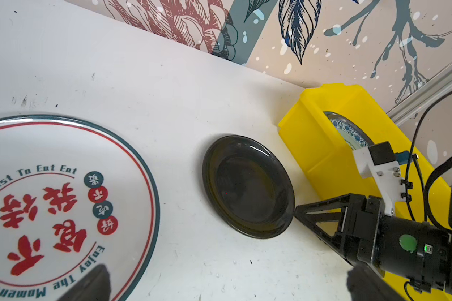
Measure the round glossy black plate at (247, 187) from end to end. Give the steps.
Real size ≈ 14.9 cm
Opposite edges: (217, 140), (279, 233)
Size in pixels = √((279 − 217)² + (233 − 140)²) = 112 px
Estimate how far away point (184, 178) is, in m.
0.32
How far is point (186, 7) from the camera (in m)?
0.46
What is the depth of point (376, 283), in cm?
8.0
